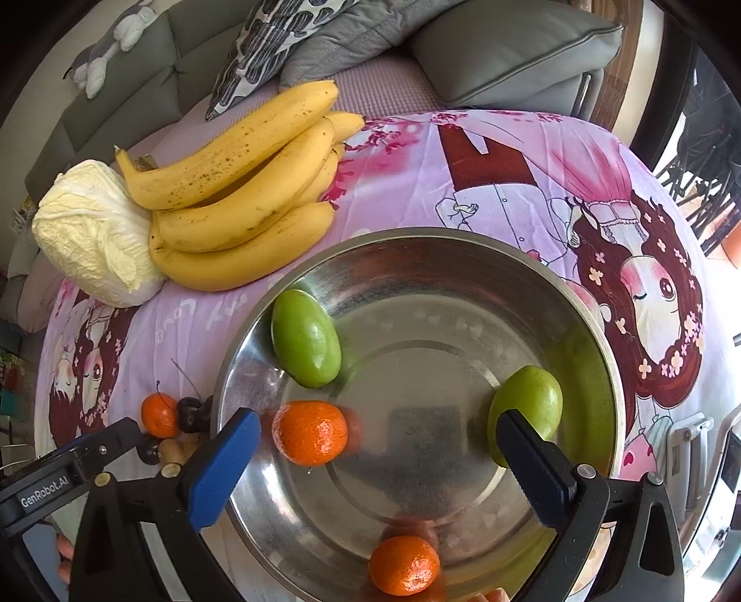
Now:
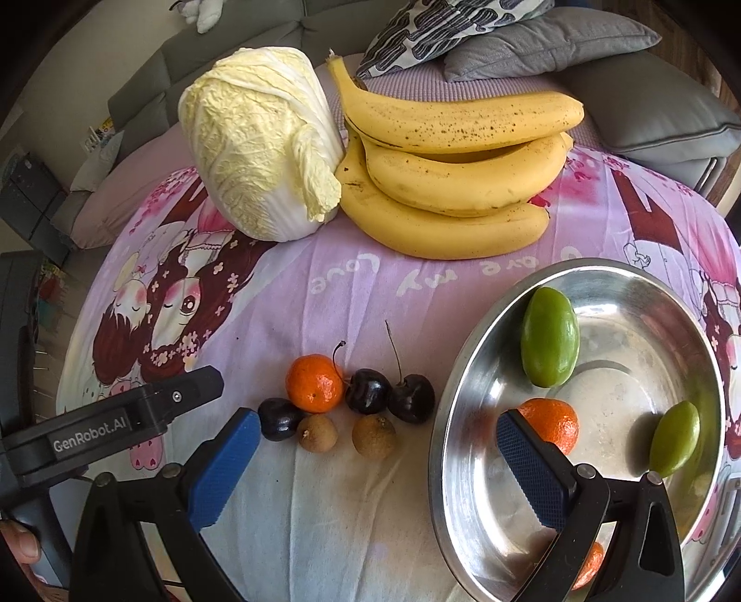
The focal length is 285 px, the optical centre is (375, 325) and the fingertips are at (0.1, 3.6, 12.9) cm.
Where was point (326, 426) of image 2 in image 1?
[170, 447]
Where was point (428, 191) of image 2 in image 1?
[195, 238]
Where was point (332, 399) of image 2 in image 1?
[172, 425]
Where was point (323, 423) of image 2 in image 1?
[168, 445]
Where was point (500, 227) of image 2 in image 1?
[273, 241]
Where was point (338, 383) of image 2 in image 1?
[171, 412]
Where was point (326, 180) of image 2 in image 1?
[121, 262]
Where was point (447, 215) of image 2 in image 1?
[222, 249]
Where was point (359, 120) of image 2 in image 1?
[140, 199]
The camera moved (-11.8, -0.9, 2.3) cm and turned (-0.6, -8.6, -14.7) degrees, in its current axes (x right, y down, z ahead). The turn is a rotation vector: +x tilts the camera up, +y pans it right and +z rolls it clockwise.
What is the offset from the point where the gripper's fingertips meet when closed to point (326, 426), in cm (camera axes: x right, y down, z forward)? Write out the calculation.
Match in image 1: (170, 447)
Lens distortion: too large to triangulate
Depth: about 16.1 cm
Right of the camera: about -3.0 cm
Down from the camera: about 6.0 cm
From the fingertips = (right, down, depth) - fingertips = (-3.0, 6.0, 16.1) - (0.1, 3.6, 12.9) = (-3.1, 2.4, 3.2) cm
Would the fingertips close on that exact spot? no
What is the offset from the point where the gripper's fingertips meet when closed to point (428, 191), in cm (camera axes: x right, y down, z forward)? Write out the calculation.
Match in image 1: (195, 238)
Lens distortion: too large to triangulate
Depth: about 16.4 cm
Right of the camera: about 3.3 cm
Down from the camera: about -8.5 cm
From the fingertips = (right, down, depth) - fingertips = (3.3, -8.5, 16.4) - (0.1, 3.6, 12.9) = (3.2, -12.1, 3.5) cm
Would the fingertips close on that exact spot? no
